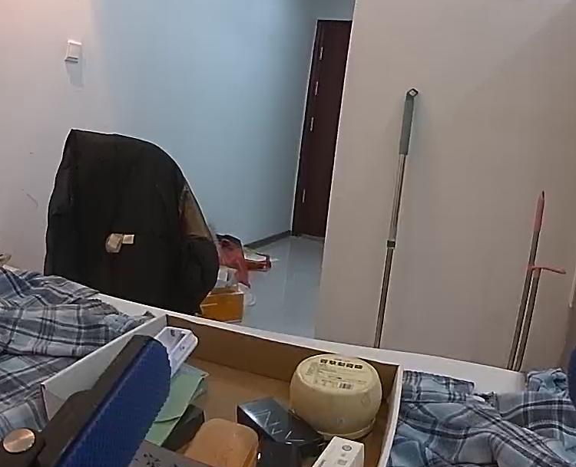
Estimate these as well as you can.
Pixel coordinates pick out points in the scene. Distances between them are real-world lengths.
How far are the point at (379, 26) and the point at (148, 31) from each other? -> It comes to 1.42 m.
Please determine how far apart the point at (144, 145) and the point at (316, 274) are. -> About 2.20 m apart.
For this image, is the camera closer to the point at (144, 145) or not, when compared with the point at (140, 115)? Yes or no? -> Yes.
